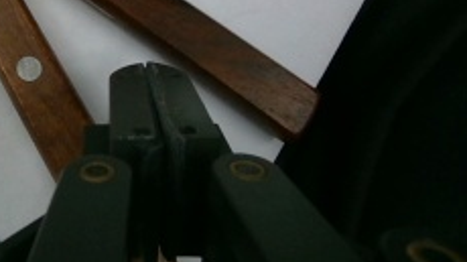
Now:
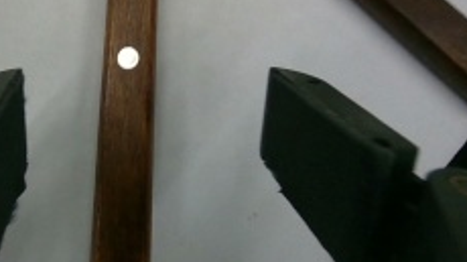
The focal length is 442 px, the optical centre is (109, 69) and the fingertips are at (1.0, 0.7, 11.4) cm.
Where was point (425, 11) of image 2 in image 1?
[193, 37]
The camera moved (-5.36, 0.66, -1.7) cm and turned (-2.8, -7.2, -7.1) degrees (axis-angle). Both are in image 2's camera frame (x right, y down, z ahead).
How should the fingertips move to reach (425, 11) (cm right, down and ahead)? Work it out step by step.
Match in image 1: (193, 37)
Lens distortion: small
Corrected for the turn = (193, 37) rotated by (2.8, 7.2, 7.1) degrees = (258, 28)
Parallax in x = 258 − 425 = -167 px
Pixels from centre = 258 − 109 = 149 px
Depth = (focal length × move right − pixels from centre × move ahead) ÷ parallax = (442 × (-5.36) − 149 × (-1.7)) ÷ (-167) = (-2369.12 − (-253.3)) ÷ (-167) = -2115.82 ÷ (-167) = 12.7 cm
Right of the camera = (x − centre x) × depth ÷ focal length = (425 − 109) × 12.7 ÷ 442 = 9.1 cm
Down from the camera = (y − centre y) × depth ÷ focal length = (11 − 69) × 12.7 ÷ 442 = -1.7 cm
From the fingertips = (right, down, depth) − fingertips = (9.1, -1.7, 12.7) − (1.0, 0.7, 11.4) = (8.1, -2.4, 1.3) cm
Between the fingers? no
